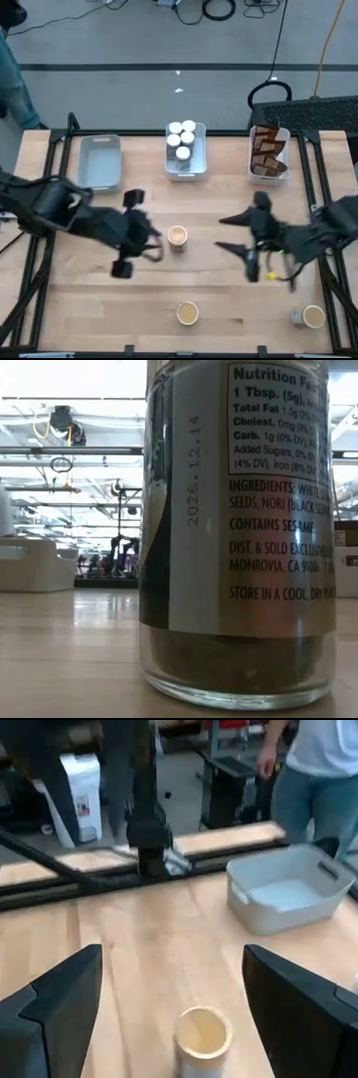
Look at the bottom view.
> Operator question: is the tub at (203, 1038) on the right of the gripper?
yes
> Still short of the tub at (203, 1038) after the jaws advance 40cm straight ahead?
no
